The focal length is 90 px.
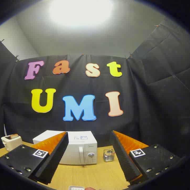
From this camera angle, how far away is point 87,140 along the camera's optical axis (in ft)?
1.403

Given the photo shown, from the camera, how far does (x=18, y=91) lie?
2.428 ft

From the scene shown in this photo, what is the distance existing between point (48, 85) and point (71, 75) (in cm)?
29.5

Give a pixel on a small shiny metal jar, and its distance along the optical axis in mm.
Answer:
[109,155], 431 mm

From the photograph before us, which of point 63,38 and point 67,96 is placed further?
point 63,38

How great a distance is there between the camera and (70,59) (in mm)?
1019

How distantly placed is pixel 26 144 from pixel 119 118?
1036 millimetres

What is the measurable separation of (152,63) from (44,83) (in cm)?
116.4

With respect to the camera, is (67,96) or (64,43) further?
(64,43)

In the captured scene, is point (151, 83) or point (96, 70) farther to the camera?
point (96, 70)

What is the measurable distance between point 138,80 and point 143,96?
219mm

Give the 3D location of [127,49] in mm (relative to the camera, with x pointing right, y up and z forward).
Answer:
(893, 1425, 1947)

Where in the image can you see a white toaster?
(11, 141)

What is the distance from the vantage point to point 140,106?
2.505 ft

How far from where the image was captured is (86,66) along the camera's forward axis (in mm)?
1019

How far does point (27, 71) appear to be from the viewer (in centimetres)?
84.5

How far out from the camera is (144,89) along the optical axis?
762 millimetres

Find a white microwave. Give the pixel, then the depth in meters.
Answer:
(77, 148), 0.376 meters

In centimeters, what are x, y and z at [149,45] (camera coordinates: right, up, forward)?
(57.9, 59.6, 61.9)

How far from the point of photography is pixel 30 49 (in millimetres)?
1487

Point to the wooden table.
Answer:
(88, 174)
